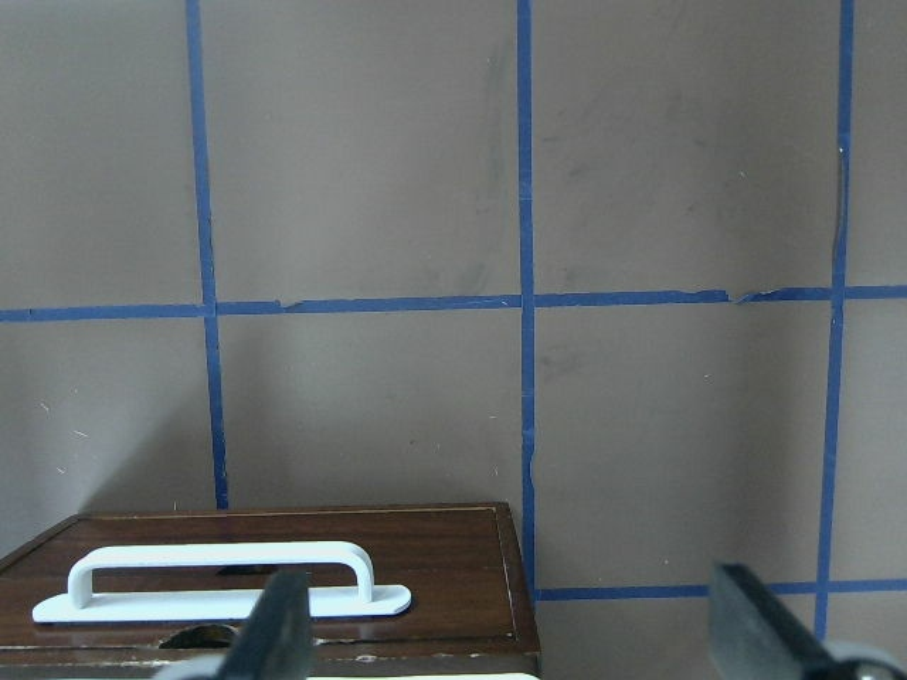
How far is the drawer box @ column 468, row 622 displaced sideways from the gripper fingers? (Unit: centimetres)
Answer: Left 0.6 centimeters
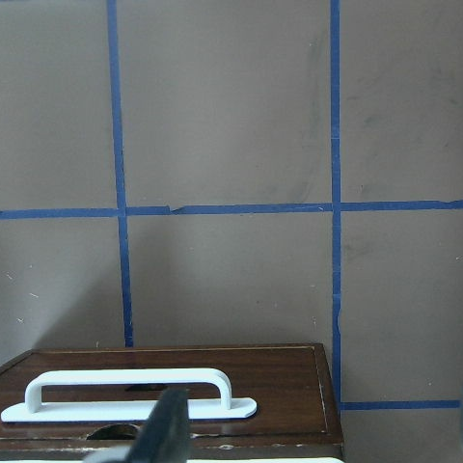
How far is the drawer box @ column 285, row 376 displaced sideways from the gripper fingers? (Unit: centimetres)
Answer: Left 1.7 centimeters
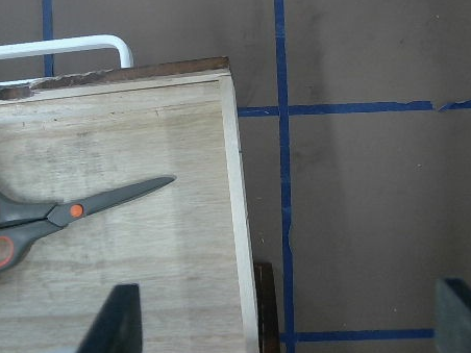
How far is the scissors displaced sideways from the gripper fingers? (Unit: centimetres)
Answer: Left 21.1 centimeters
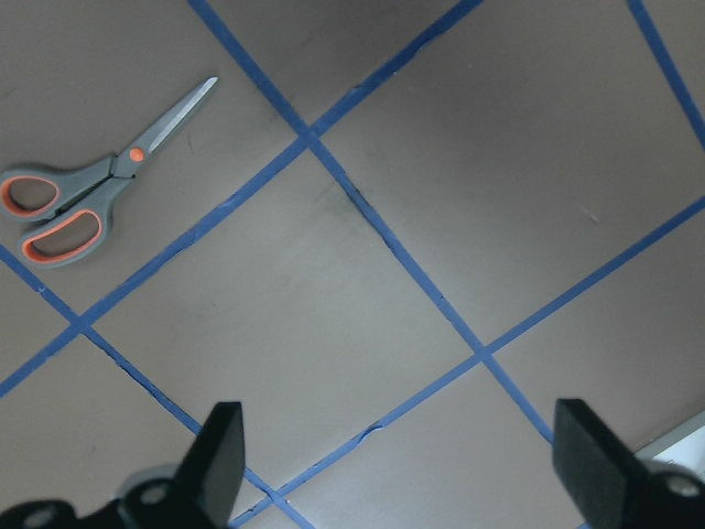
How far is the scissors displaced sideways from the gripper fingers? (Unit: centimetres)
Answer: Left 20.6 centimeters
